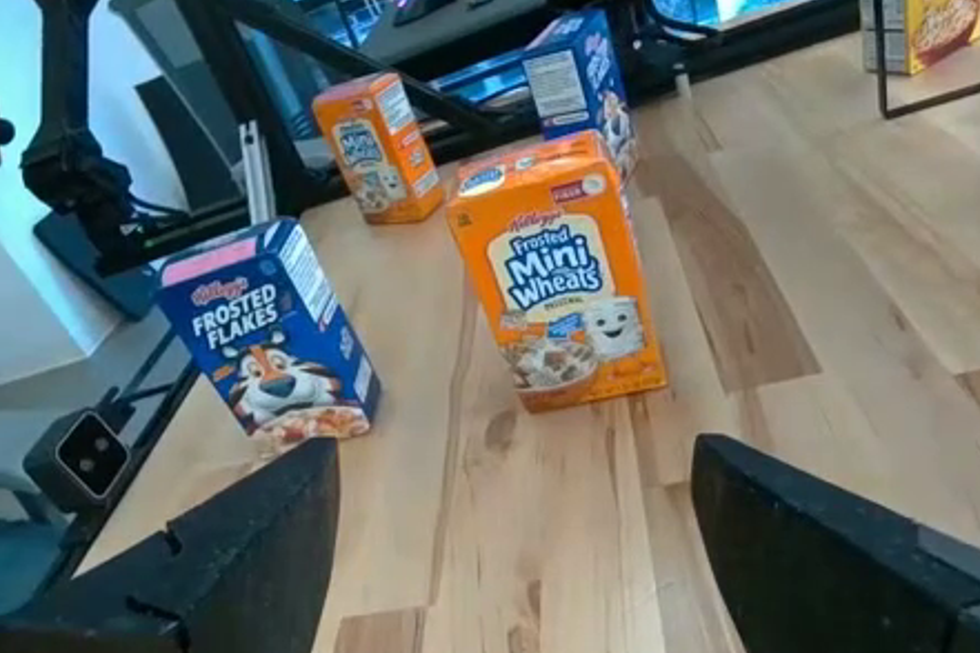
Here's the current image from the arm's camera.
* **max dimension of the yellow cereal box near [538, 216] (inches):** 4.9
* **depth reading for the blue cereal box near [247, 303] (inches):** 14.5
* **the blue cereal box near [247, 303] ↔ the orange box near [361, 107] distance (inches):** 11.5
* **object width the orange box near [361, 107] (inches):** 3.1
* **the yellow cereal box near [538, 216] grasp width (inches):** 2.9
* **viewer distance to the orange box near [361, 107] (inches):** 23.7
